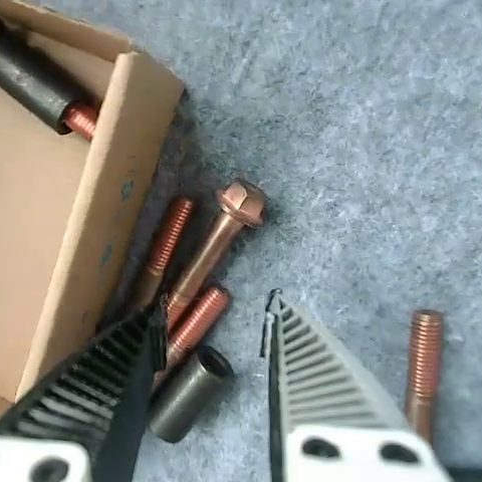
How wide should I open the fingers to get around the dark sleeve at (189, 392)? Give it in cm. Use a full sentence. Measured across, the dark sleeve at (189, 392) comes to 1.7 cm.
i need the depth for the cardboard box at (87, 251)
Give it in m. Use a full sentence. The estimated depth of the cardboard box at (87, 251) from the camera is 0.132 m.
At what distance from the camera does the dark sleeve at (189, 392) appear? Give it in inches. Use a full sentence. The distance from the camera to the dark sleeve at (189, 392) is 6.4 in.
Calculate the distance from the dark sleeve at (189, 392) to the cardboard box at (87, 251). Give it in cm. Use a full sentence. In the real scene, the dark sleeve at (189, 392) and the cardboard box at (87, 251) are separated by 6.7 cm, point to point.
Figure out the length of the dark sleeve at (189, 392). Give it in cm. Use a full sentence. A ruler laid along the dark sleeve at (189, 392) would read about 3.8 cm.
